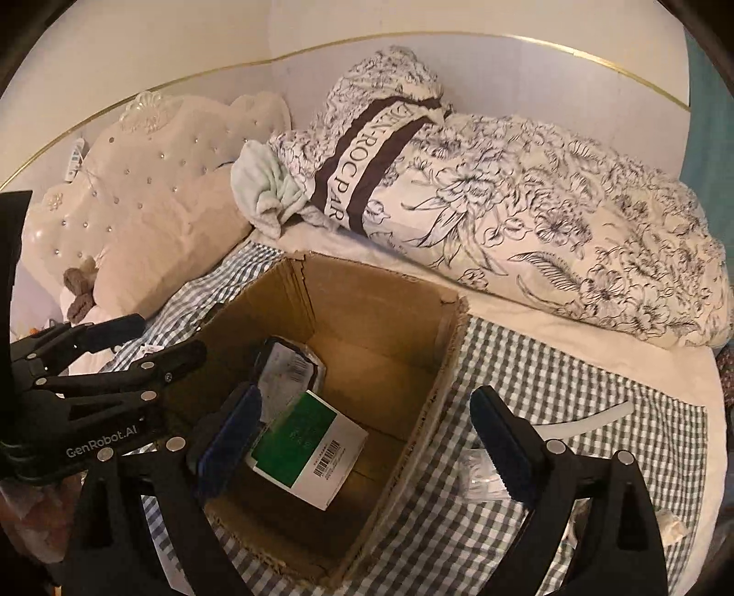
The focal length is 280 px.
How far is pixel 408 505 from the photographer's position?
251 millimetres

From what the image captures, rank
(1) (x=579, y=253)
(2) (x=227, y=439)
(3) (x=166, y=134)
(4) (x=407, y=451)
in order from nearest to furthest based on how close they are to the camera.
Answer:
(2) (x=227, y=439), (4) (x=407, y=451), (1) (x=579, y=253), (3) (x=166, y=134)

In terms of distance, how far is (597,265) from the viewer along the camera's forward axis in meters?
0.352

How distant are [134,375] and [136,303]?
1.502 feet

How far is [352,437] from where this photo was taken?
0.809 ft

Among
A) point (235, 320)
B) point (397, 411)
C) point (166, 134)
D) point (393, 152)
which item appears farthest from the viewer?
point (166, 134)

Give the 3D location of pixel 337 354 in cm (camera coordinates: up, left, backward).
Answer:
(-6.7, 4.3, -40.4)

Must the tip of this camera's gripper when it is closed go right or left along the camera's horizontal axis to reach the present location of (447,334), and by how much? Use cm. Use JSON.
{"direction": "right", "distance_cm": 8.4}

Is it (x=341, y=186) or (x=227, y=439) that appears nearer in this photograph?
(x=227, y=439)

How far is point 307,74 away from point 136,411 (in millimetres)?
1682

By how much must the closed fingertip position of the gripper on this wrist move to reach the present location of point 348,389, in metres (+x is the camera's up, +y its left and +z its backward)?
(-0.071, 0.025, -0.234)

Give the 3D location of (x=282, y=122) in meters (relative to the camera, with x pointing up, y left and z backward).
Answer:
(1.084, 0.492, -1.342)

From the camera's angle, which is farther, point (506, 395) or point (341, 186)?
point (341, 186)

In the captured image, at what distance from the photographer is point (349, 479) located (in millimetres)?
279

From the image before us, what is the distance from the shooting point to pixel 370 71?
618 millimetres

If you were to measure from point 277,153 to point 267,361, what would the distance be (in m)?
0.543

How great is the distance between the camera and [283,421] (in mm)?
226

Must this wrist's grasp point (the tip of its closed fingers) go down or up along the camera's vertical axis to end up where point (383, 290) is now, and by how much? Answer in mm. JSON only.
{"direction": "up", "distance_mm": 56}

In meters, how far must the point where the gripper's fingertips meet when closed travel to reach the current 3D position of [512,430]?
0.069

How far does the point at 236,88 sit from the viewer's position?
3.505 ft

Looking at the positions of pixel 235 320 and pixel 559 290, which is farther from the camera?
pixel 559 290

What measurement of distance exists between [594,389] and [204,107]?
1.702 meters

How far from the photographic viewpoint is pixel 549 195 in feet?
1.274

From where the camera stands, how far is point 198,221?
576 mm

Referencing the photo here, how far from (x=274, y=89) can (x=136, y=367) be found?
1816 mm

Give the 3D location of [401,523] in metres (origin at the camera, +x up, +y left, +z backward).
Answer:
(-0.230, -0.036, -0.237)

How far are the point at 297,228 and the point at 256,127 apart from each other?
1009mm
